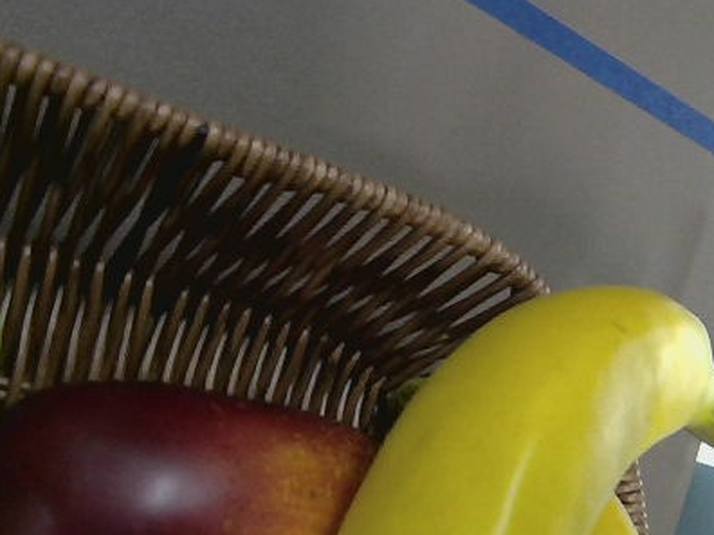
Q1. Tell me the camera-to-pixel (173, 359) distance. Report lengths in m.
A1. Approx. 0.206m

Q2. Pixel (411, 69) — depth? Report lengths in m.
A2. Approx. 0.235m

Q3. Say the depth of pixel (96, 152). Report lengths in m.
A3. Approx. 0.164m

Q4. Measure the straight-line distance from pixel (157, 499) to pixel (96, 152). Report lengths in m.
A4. Approx. 0.069m

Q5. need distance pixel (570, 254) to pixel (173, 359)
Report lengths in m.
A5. Approx. 0.132m

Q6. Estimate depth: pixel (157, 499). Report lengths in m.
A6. Approx. 0.147m

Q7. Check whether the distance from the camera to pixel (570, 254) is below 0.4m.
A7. Yes

